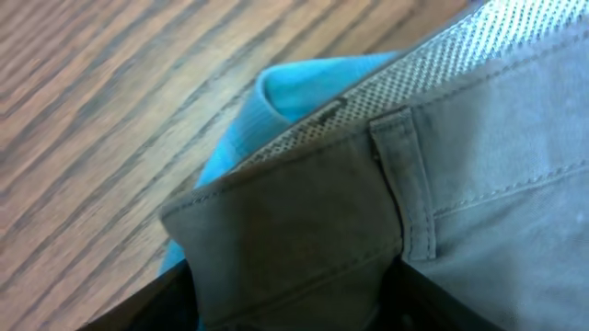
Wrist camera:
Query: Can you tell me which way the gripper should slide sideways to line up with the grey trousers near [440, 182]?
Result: right
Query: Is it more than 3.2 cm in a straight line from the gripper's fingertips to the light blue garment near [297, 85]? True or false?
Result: true
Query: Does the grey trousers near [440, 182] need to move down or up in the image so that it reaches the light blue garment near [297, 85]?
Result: up
